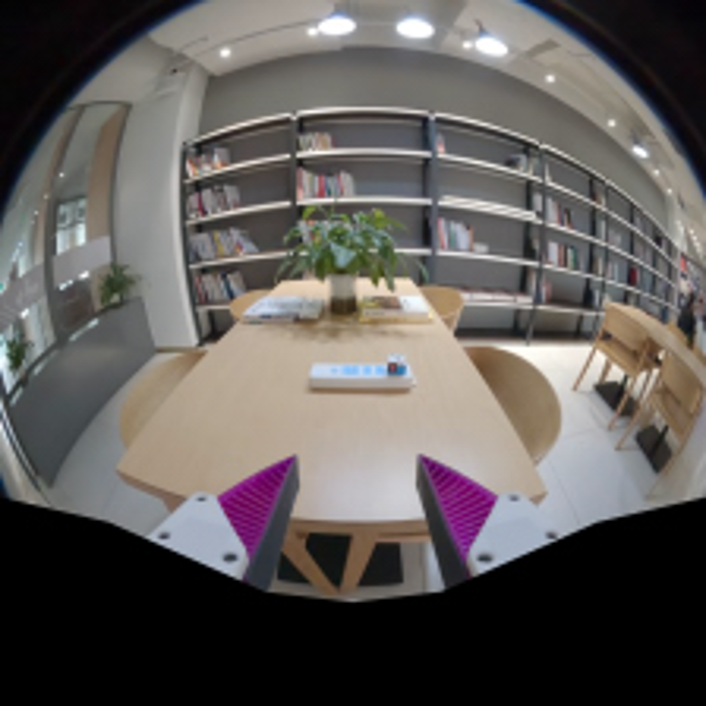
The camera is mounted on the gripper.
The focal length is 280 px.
What depth does the camera see the white power strip seen at 360,373 at? -> around 20.7 in
What depth does the camera see the potted green plant seen at 345,247 at? -> around 29.2 in
What depth does the camera see point 247,408 at? -> around 18.7 in
What depth does the camera see the oval wooden table seen at 269,417 at? -> around 17.8 in
What depth does the camera see point 222,389 at? -> around 20.7 in
